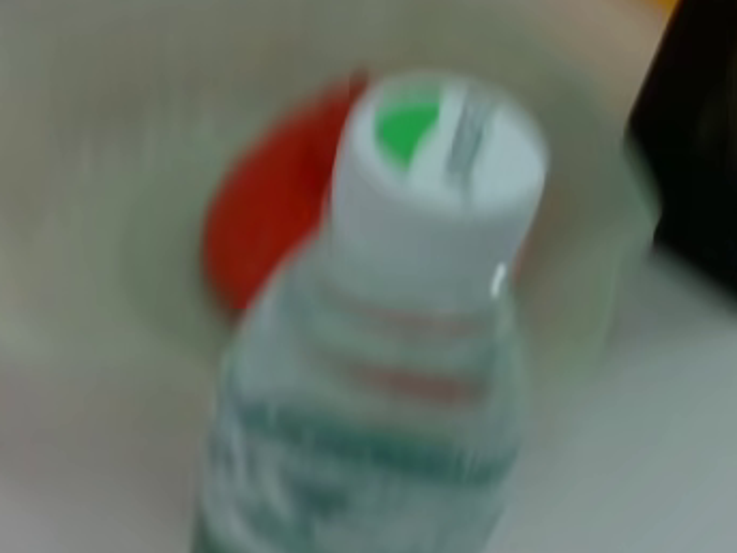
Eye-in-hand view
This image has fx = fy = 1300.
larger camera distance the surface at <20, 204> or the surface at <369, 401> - The surface at <20, 204>.
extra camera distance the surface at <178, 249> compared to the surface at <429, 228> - 21.8 centimeters.
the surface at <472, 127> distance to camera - 20.6 centimeters.
